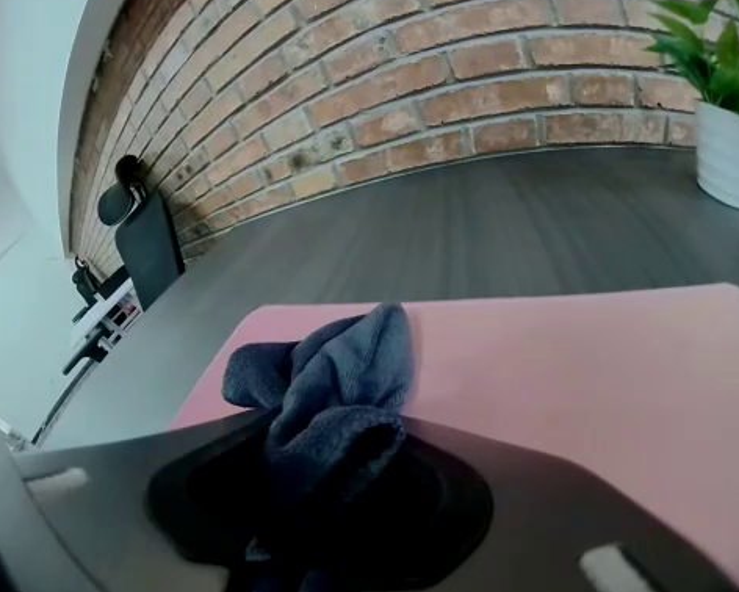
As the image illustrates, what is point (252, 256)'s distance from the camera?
358mm

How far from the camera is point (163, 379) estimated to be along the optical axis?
19.1cm

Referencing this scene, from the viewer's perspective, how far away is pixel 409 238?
0.240 meters

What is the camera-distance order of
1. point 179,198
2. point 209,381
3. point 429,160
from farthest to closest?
1. point 179,198
2. point 429,160
3. point 209,381

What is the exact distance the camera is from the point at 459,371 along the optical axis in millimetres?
126

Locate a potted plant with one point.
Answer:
(735, 90)

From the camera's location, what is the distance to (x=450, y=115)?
0.316 metres

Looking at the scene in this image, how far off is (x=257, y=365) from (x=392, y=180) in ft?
1.267

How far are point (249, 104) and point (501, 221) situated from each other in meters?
0.490

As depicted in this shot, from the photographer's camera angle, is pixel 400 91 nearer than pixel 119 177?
Yes

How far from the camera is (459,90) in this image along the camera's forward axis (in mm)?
286

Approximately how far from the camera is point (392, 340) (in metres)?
0.130

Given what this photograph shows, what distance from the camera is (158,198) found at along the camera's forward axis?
450 millimetres

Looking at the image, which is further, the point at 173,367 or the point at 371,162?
the point at 371,162

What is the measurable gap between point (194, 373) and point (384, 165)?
0.431 meters

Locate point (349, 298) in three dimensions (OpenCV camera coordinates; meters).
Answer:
(-0.016, 0.002, 0.201)

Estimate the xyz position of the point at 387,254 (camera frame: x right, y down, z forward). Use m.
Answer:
(0.018, -0.041, 0.233)

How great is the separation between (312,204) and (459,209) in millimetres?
309
